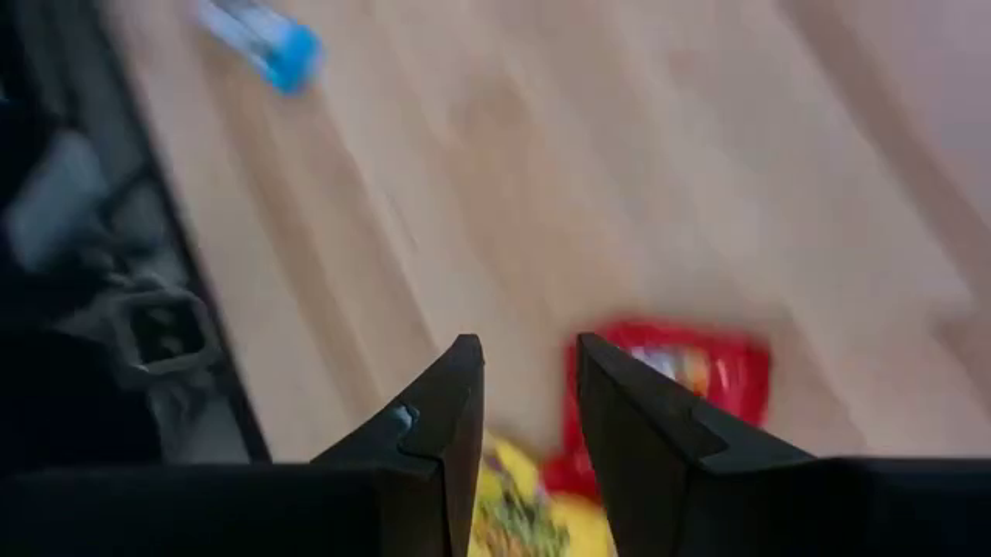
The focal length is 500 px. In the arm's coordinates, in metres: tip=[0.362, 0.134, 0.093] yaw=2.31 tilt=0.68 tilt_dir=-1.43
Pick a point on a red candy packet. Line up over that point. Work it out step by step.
Red candy packet: at (699, 372)
Spot straight below the gripper: (654, 327)
Error right in the image ≈ 0.016 m
Error up in the image ≈ -0.015 m
Image right, in the arm's axes = (cos(yaw), sin(yaw)) = (cos(2.31), sin(2.31)) = (-0.674, 0.739)
Image up, in the arm's axes = (-sin(yaw), cos(yaw)) = (-0.739, -0.674)
Move = error right * image right + error up * image up = 0.016 * (-0.674, 0.739) + (-0.015) * (-0.739, -0.674) = (0.000, 0.022) m
Goal = tip + move = (0.362, 0.134) + (0.000, 0.022) = (0.362, 0.156) m
Distance to move = sqrt(0.000^2 + 0.022^2) = 0.022 m
Lined up already (within 0.02 m)? 0.022 >= 0.02, so no
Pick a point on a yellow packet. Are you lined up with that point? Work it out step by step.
Yellow packet: at (519, 511)
Spot straight below the gripper: (654, 327)
Error right in the image ≈ -0.050 m
Error up in the image ≈ -0.077 m
Image right, in the arm's axes = (cos(yaw), sin(yaw)) = (cos(2.31), sin(2.31)) = (-0.674, 0.739)
Image up, in the arm's axes = (-sin(yaw), cos(yaw)) = (-0.739, -0.674)
Move = error right * image right + error up * image up = -0.050 * (-0.674, 0.739) + (-0.077) * (-0.739, -0.674) = (0.091, 0.015) m
Goal = tip + move = (0.362, 0.134) + (0.091, 0.015) = (0.453, 0.149) m
Distance to move = sqrt(0.091^2 + 0.015^2) = 0.092 m
Lined up (within 0.02 m)? 0.092 >= 0.02, so no
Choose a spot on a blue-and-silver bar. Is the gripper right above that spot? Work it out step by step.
Blue-and-silver bar: at (265, 37)
Spot straight below the gripper: (654, 327)
Error right in the image ≈ -0.193 m
Error up in the image ≈ 0.143 m
Image right, in the arm's axes = (cos(yaw), sin(yaw)) = (cos(2.31), sin(2.31)) = (-0.674, 0.739)
Image up, in the arm's axes = (-sin(yaw), cos(yaw)) = (-0.739, -0.674)
Move = error right * image right + error up * image up = -0.193 * (-0.674, 0.739) + 0.143 * (-0.739, -0.674) = (0.024, -0.239) m
Goal = tip + move = (0.362, 0.134) + (0.024, -0.239) = (0.386, -0.105) m
Distance to move = sqrt(0.024^2 + (-0.239)^2) = 0.240 m
Lined up (within 0.02 m)? 0.240 >= 0.02, so no
